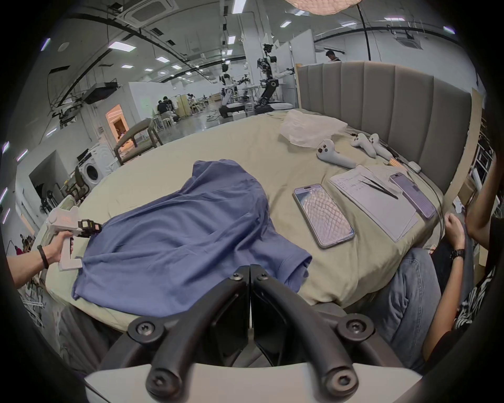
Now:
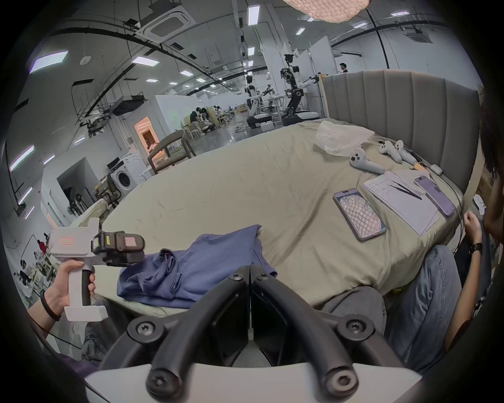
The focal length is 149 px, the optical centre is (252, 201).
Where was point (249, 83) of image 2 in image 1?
[224, 71]
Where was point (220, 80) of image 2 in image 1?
[197, 68]
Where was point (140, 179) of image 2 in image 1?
[107, 171]
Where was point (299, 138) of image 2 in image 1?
[265, 127]
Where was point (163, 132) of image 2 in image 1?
[134, 120]
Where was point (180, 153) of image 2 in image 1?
[147, 142]
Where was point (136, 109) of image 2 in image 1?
[108, 96]
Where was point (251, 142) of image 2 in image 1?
[215, 130]
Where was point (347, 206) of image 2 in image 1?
[308, 205]
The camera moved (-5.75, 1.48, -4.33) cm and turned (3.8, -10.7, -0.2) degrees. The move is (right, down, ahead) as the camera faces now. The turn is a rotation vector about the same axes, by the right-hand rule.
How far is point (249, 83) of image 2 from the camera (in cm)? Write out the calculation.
Same point in image 1: (224, 71)
Lens distortion: too large to triangulate
Depth by eye ≈ 326.1 cm
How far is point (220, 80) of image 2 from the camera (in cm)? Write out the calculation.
Same point in image 1: (197, 68)
Lens distortion: too large to triangulate
Depth by eye ≈ 568.6 cm
